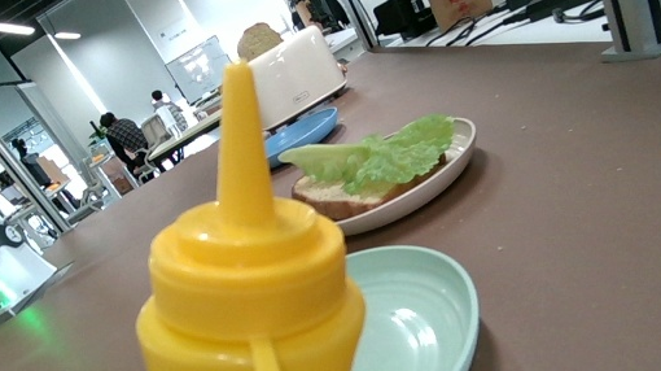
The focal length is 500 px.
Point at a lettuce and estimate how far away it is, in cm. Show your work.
Pixel: (379, 162)
Endpoints: (311, 177), (449, 143)
Span in pixels = √((449 − 311)² + (177 − 143)²) = 142 px
Real span ≈ 14.1 cm
Depth = focal length × real span / span in pixels = 500 × 14.1 / 142 = 49.6 cm
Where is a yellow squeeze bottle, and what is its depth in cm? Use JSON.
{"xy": [249, 324], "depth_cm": 8.6}
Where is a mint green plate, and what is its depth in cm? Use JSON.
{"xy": [416, 347], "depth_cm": 27.3}
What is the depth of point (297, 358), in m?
0.09
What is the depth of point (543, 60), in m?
0.62
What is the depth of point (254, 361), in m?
0.08
